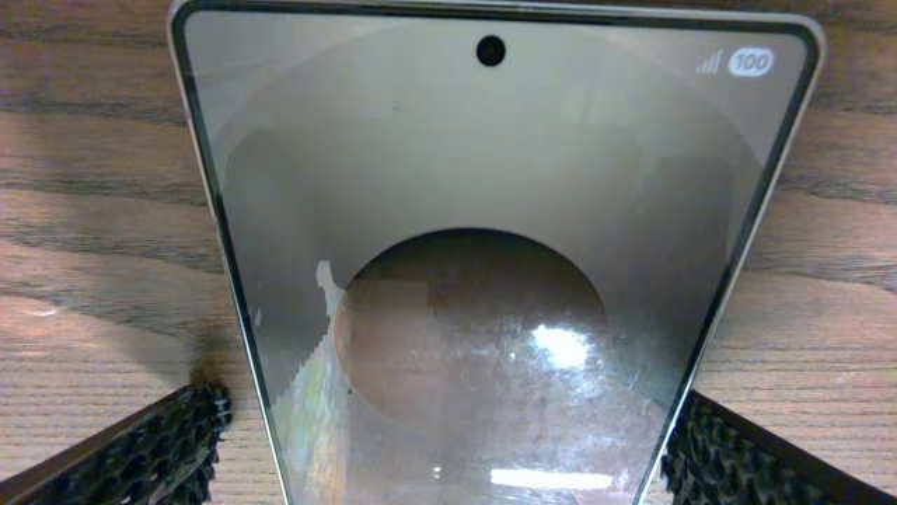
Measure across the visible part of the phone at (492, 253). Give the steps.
Real size ≈ 7.8 cm
Edge pixels: (223, 252), (745, 254)
Size in the image = √((745 - 223)² + (254 - 252)²) = 522 px
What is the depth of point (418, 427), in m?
0.089
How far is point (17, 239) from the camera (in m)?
0.076
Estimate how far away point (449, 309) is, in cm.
7.4
